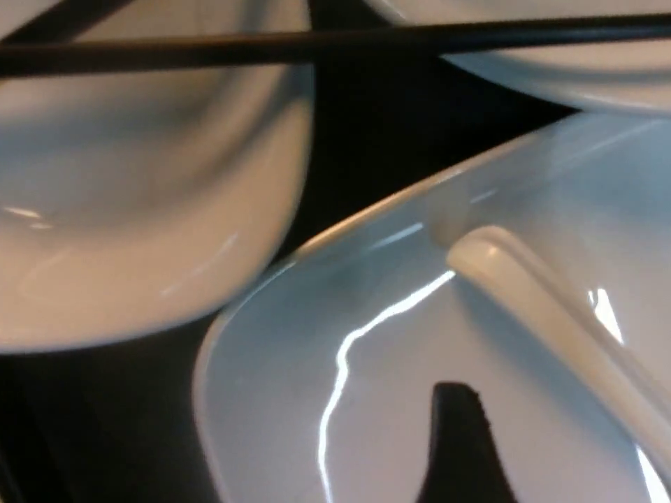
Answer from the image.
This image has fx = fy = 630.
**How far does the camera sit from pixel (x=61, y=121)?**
Its depth is about 6.2 in.

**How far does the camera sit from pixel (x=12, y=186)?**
Its depth is about 6.3 in.

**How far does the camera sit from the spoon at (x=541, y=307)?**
Its depth is about 6.1 in.

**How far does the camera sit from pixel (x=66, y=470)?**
Its depth is about 7.2 in.

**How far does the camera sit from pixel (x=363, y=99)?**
Its depth is about 6.1 in.

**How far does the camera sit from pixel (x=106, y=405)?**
Its depth is about 7.0 in.

